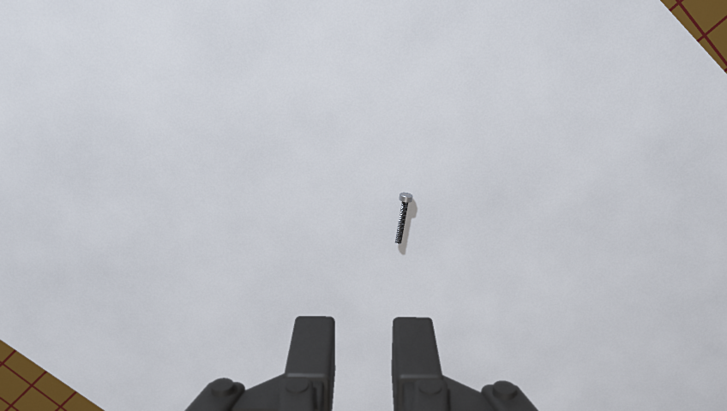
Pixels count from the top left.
the bolt located at (405, 202) range from camera: 285mm
the spot at pixel (712, 369) depth estimate: 317mm
direct distance the bolt located at (405, 202)–the spot at pixel (294, 14): 90mm
camera range to the spot at pixel (437, 15): 261mm
spatial distance the spot at pixel (707, 97) to the spot at pixel (98, 188): 258mm
sensor-to-spot at pixel (58, 28) distance: 265mm
